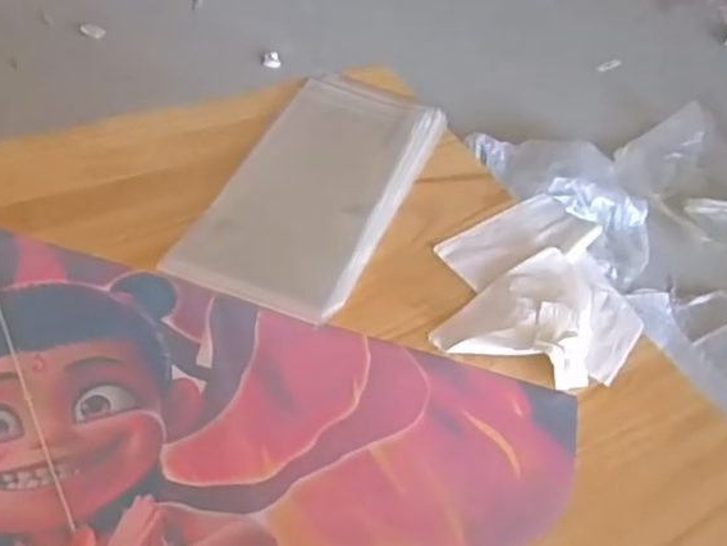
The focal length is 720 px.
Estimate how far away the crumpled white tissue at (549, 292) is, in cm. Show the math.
Endpoints: (431, 332), (642, 332)
Real size ~ 19.0 cm
Apparent size = 642 - 431 = 211 px
Depth = focal length * real size / apparent size = 720 * 19.0 / 211 = 64.8 cm
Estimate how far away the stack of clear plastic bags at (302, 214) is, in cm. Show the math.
Endpoints: (369, 85), (244, 300)
Real size ~ 24.1 cm
Apparent size = sqrt((369 - 244)**2 + (300 - 85)**2) = 249 px
Depth = focal length * real size / apparent size = 720 * 24.1 / 249 = 69.7 cm
